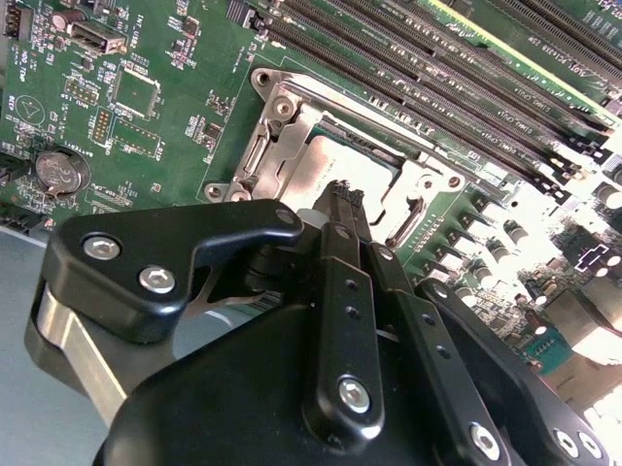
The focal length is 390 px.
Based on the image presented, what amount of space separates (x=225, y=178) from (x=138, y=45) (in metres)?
0.063

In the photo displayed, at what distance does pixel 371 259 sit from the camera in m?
0.120

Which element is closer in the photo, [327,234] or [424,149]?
[327,234]

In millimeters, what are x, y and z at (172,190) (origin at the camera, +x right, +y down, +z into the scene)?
(-65, -19, 181)

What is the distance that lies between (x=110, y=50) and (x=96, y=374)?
0.125 meters

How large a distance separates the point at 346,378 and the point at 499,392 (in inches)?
1.98

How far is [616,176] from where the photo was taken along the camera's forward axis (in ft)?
0.550

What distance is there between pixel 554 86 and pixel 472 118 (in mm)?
31

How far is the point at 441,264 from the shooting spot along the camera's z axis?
0.627 feet

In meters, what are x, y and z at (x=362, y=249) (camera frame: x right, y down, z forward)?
(0.017, 0.006, 0.129)

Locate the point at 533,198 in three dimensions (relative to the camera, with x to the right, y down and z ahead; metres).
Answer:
(0.103, -0.015, 0.176)

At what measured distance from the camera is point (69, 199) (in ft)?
0.609

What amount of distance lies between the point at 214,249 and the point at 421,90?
0.108 m

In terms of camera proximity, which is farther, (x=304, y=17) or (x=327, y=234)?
(x=304, y=17)

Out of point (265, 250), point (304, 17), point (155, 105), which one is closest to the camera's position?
point (265, 250)

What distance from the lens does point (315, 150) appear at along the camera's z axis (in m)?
0.160

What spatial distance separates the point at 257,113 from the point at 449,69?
0.257 feet

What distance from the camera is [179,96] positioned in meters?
0.159

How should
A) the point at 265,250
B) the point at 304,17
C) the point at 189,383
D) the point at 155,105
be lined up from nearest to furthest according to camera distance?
the point at 189,383
the point at 265,250
the point at 304,17
the point at 155,105

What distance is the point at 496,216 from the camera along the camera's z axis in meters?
0.175

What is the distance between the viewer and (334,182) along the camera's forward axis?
0.162 meters

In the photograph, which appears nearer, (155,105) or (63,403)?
(63,403)

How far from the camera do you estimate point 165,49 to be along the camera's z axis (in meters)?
0.150
